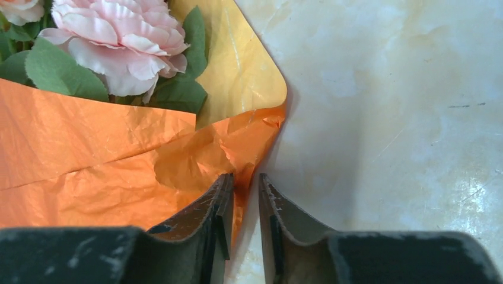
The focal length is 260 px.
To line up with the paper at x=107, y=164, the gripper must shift left.
